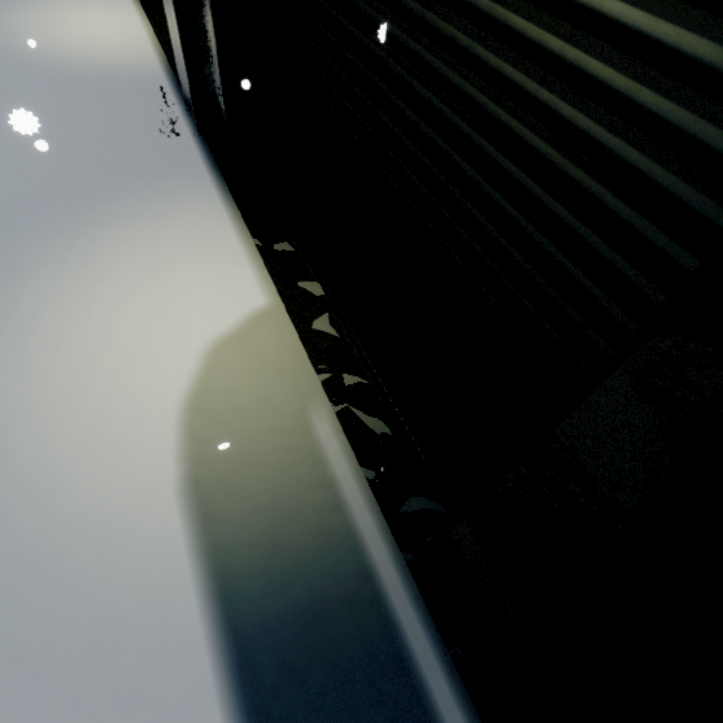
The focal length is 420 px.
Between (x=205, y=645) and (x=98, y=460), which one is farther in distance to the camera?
(x=98, y=460)

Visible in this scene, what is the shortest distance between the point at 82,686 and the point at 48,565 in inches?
28.1

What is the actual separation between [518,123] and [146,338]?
3.28 metres

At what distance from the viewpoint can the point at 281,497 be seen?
9.65 feet

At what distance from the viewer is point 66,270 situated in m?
3.98

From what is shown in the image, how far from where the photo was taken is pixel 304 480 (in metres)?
3.02

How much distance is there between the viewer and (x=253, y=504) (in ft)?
9.47

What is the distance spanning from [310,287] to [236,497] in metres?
2.32

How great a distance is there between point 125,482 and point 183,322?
58.7 inches

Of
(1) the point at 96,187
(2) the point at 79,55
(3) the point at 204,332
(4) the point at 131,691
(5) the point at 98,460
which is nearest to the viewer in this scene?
(4) the point at 131,691

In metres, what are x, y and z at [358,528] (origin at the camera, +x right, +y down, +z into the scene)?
(-0.02, 1.16, 2.87)

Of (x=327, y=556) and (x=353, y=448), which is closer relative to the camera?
(x=327, y=556)

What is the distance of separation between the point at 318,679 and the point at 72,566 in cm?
163

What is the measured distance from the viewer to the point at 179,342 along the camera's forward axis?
3650mm

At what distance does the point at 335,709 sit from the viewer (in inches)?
90.5

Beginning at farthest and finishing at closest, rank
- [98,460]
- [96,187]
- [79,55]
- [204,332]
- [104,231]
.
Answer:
[79,55]
[96,187]
[104,231]
[204,332]
[98,460]

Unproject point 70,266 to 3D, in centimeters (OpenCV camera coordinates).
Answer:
(-280, -91, 402)

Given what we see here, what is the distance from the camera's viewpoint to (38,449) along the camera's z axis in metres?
2.96

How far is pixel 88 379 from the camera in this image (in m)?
3.33

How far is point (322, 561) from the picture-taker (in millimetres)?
2729

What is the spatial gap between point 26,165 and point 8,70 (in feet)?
9.18

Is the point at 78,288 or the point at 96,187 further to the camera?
the point at 96,187

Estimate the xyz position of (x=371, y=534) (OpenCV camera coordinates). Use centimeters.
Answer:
(7, 119, 287)
